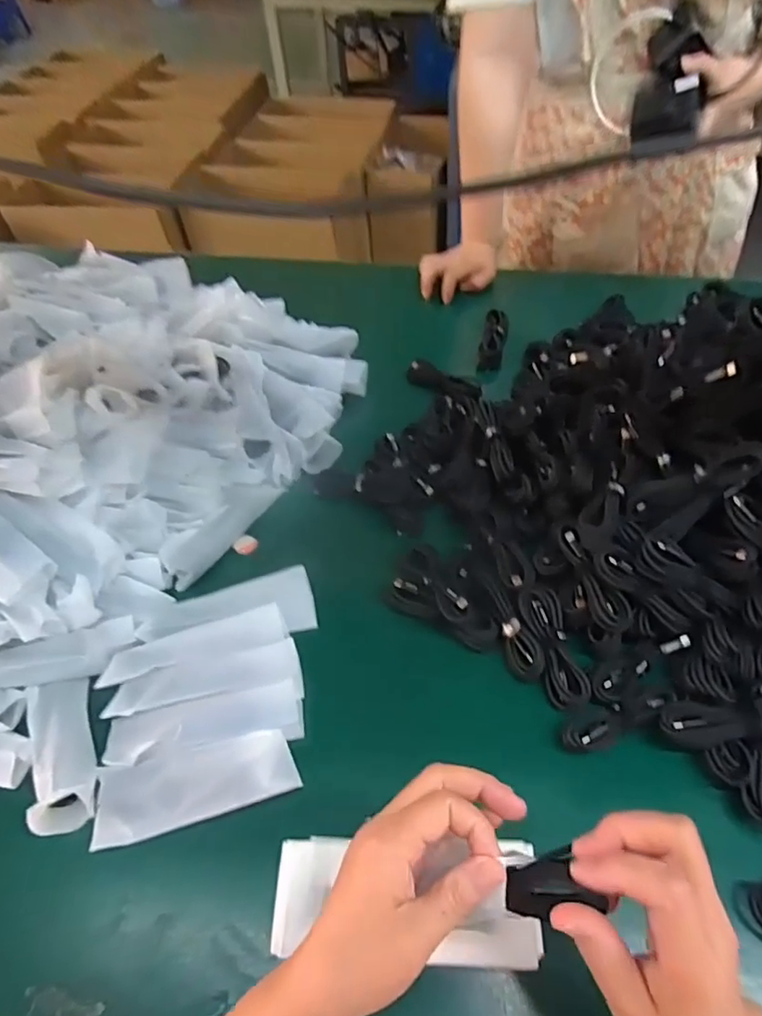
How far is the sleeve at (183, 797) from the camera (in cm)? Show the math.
Endpoints: (94, 813), (295, 763)
Physical size: about 16.0 cm
Size in the image = sqrt((295 - 94)^2 + (813 - 763)^2) = 207 px
Focal length: about 560 px
Depth = focal length * physical size / size in the image = 560 * 16.0 / 207 = 43.3 cm
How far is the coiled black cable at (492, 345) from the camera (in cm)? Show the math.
Endpoints: (500, 310), (485, 374)
Physical size: about 9.2 cm
Size in the image = sqrt((500 - 485)^2 + (374 - 310)^2) = 66 px
Depth = focal length * physical size / size in the image = 560 * 9.2 / 66 = 78.1 cm
